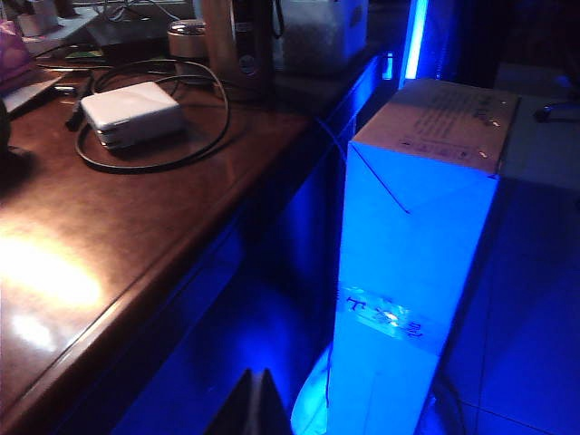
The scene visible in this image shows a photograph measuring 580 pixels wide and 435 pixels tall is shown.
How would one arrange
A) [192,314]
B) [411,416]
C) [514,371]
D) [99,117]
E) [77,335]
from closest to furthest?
1. [77,335]
2. [192,314]
3. [99,117]
4. [411,416]
5. [514,371]

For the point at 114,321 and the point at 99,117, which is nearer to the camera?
the point at 114,321

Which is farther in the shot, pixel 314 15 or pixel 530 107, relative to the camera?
pixel 530 107

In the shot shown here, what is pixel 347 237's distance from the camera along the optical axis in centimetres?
38.7

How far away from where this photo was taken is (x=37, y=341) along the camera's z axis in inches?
8.68

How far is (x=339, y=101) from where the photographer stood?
1.613 feet

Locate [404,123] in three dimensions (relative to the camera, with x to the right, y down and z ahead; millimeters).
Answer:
(93, -79, 353)

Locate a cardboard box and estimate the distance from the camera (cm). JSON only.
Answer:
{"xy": [412, 264], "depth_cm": 36.6}

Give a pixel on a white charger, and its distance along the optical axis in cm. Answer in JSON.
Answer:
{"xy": [132, 112], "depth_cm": 39.2}

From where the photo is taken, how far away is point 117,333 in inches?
9.01

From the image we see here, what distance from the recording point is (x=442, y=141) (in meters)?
0.326

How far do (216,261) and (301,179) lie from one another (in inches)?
5.90

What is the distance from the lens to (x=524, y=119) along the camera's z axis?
216.5cm

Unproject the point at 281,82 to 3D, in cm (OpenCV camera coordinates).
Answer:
(-1.8, -16.9, 52.2)

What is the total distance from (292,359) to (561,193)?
1392 millimetres

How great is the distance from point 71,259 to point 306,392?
27.96 inches

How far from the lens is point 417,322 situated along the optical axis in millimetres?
402

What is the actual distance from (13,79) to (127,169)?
28.2 centimetres

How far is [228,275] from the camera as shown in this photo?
0.322 metres
